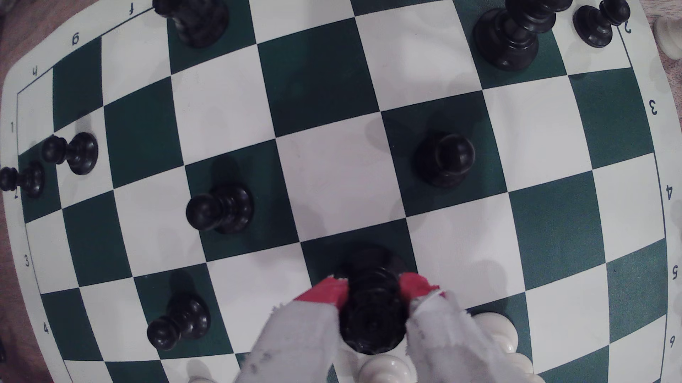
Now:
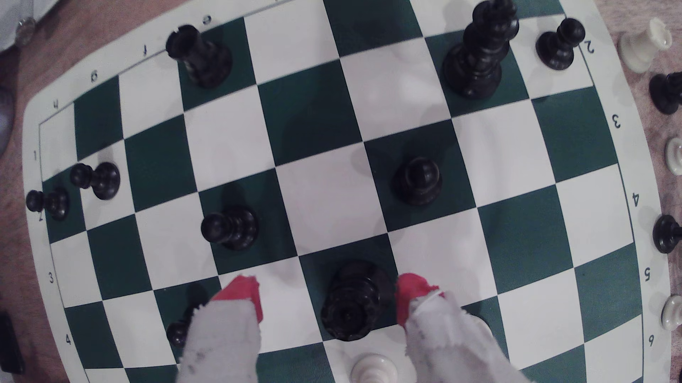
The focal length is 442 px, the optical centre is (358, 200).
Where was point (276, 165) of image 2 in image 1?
[277, 136]
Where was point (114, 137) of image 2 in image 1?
[94, 104]
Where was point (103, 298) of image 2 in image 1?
[80, 284]
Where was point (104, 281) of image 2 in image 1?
[80, 266]
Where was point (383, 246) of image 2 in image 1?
[400, 232]
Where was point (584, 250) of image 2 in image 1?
[617, 244]
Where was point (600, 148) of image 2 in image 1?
[637, 135]
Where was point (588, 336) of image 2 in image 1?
[614, 336]
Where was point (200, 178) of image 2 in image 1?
[187, 150]
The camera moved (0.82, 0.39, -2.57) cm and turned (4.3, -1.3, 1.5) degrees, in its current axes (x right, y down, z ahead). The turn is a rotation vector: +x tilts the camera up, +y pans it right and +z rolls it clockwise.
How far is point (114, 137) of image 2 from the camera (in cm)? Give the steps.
In image 1: (94, 104)
Lens distortion: too large to triangulate
Depth by eye ~ 18.5 cm
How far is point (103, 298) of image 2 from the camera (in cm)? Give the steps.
In image 1: (80, 284)
Lens distortion: too large to triangulate
Depth by eye ~ 18.2 cm
